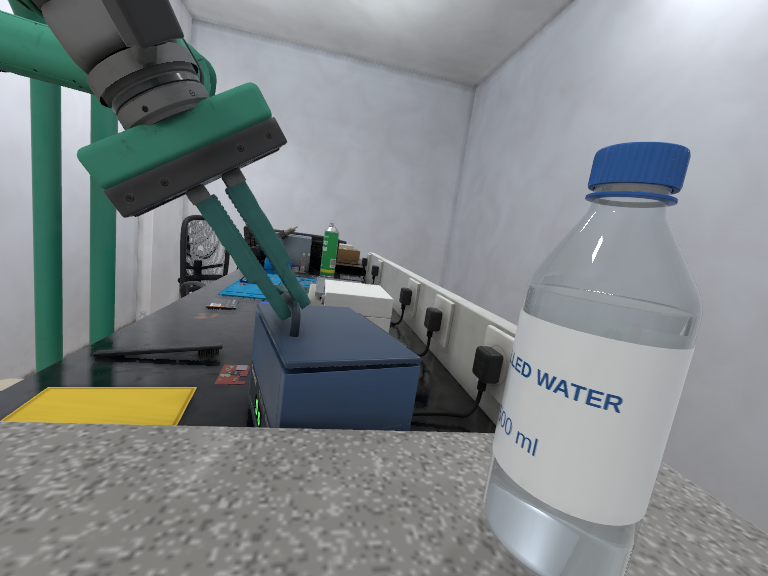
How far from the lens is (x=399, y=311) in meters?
0.97

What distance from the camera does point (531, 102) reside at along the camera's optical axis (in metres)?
2.56

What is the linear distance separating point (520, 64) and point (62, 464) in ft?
11.45

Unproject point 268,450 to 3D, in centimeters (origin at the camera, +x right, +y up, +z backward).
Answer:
(-7.2, -10.1, -20.9)

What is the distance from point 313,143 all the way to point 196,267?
1.80 metres

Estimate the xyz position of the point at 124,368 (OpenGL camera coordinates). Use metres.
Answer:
(-0.343, -0.106, -0.445)

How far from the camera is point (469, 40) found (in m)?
2.80

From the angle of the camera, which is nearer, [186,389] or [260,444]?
[260,444]

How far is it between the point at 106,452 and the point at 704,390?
5.712 feet

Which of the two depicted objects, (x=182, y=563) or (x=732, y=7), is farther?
(x=732, y=7)

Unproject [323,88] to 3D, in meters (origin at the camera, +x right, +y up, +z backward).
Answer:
(-0.602, 1.984, -3.351)

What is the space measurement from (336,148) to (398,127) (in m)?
0.69

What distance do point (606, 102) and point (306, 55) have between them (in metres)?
2.73

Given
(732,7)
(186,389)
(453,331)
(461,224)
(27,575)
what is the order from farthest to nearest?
(461,224)
(732,7)
(453,331)
(186,389)
(27,575)

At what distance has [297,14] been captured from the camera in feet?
9.12

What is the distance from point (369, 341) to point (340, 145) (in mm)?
3534

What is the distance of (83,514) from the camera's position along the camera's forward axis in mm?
150

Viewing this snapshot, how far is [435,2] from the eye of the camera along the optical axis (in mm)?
2413

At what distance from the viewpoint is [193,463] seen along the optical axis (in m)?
0.19

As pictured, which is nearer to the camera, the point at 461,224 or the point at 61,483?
the point at 61,483

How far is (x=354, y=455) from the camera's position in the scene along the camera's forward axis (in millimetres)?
216

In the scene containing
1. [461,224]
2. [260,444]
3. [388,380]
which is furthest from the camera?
[461,224]

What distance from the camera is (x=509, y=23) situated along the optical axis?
2522 mm
